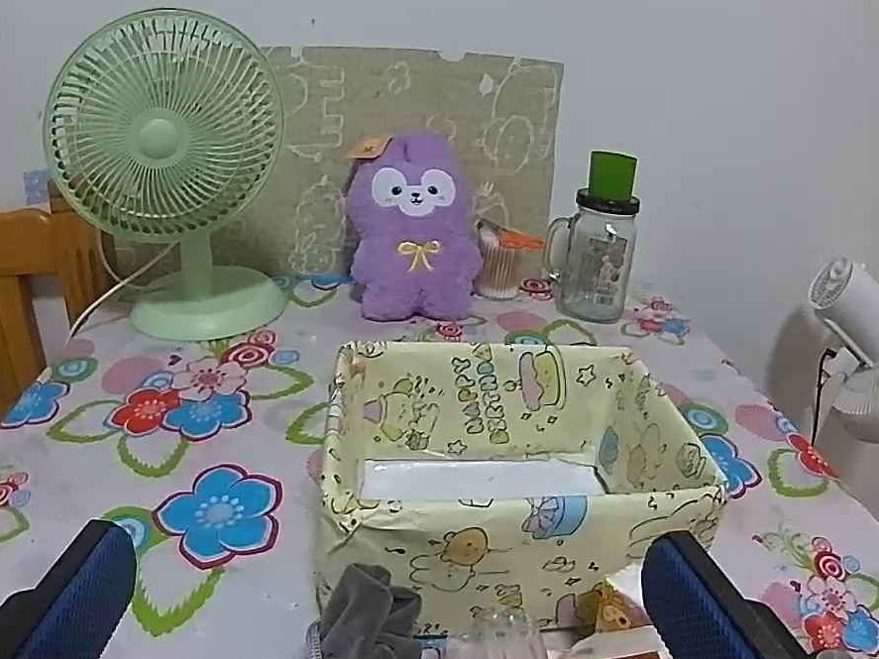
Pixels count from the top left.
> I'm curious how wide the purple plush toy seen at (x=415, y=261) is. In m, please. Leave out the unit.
0.118
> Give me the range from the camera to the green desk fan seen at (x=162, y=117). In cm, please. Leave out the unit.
45.4
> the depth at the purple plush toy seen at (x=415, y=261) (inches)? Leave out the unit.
24.7
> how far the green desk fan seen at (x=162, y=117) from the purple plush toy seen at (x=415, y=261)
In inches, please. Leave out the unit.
11.6
